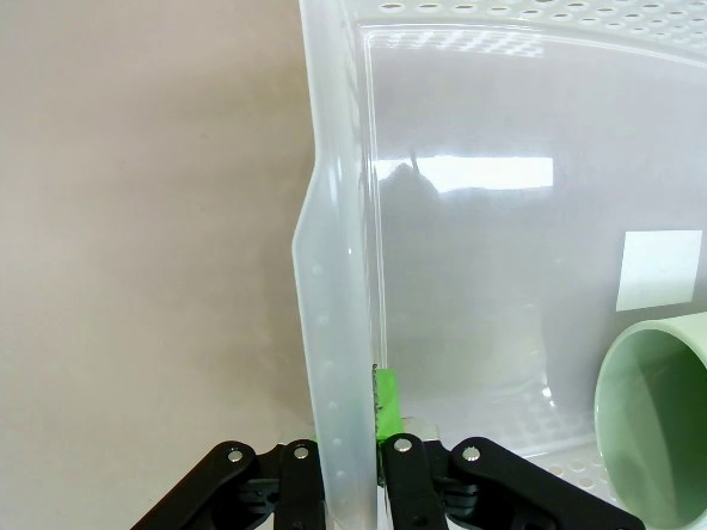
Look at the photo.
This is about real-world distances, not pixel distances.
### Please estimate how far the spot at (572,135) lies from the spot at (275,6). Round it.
My estimate is 13 cm.

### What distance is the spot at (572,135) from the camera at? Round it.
It's 16 cm away.

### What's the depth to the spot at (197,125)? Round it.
It's about 15 cm away.

